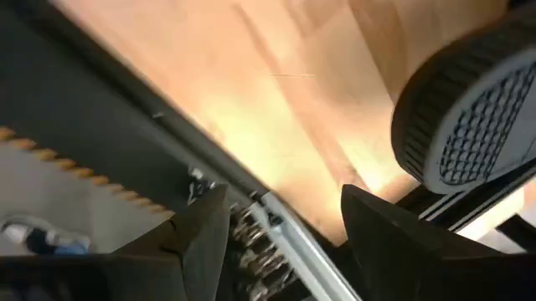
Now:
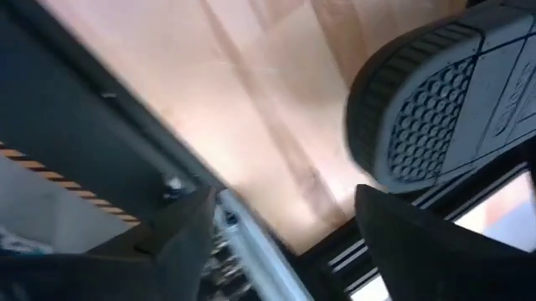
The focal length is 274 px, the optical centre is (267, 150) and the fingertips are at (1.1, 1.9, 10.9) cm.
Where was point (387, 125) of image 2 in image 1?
[442, 136]
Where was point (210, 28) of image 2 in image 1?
[250, 39]
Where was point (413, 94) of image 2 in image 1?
[471, 105]
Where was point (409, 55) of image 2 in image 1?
[467, 65]
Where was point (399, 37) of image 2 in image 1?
[454, 42]
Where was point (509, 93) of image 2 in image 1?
out of view
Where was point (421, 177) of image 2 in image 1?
[472, 178]
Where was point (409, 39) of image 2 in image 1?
[468, 47]
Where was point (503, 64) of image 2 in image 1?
out of view
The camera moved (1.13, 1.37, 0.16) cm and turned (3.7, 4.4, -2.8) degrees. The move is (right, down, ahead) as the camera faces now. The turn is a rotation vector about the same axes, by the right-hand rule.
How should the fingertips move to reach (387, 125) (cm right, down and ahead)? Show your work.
In image 1: (442, 136)
Lens distortion: small
Without the rotation = (442, 136) rotated by (-3.7, -4.4, 2.8) degrees = (414, 162)
Parallax in y = 162 - 125 = 37 px
Pixels from centre = 162 - 150 = 12 px
Depth = (focal length · move down - pixels from centre · move ahead) / parallax = (274 · 1.37 - 12 · 0.16) / 37 = (375.38 - 1.92) / 37 = 373.46 / 37 = 10.1 cm
Right of the camera = (x - centre x) · depth / focal length = (387 - 267) · 10.1 / 274 = 4.4 cm
Down from the camera = (y - centre y) · depth / focal length = (125 - 150) · 10.1 / 274 = -0.9 cm
Offset = (right, down, depth) - fingertips = (4.4, -0.9, 10.1) - (1.1, 1.9, 10.9) = (3.3, -2.8, -0.8) cm
Between the fingers? no
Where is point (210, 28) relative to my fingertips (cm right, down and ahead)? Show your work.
In image 1: (250, 39)
Lens distortion: small
Without the rotation = (250, 39) rotated by (-3.7, -4.4, 2.8) degrees = (234, 57)
Parallax in y = 57 - 28 = 29 px
Pixels from centre = 57 - 150 = -93 px
Depth = (focal length · move down - pixels from centre · move ahead) / parallax = (274 · 1.37 - (-93) · 0.16) / 29 = (375.38 - (-14.88)) / 29 = 390.26 / 29 = 13.5 cm
Right of the camera = (x - centre x) · depth / focal length = (210 - 267) · 13.5 / 274 = -2.8 cm
Down from the camera = (y - centre y) · depth / focal length = (28 - 150) · 13.5 / 274 = -6.0 cm
Offset = (right, down, depth) - fingertips = (-2.8, -6.0, 13.5) - (1.1, 1.9, 10.9) = (-3.9, -7.9, 2.6) cm
Between the fingers? no
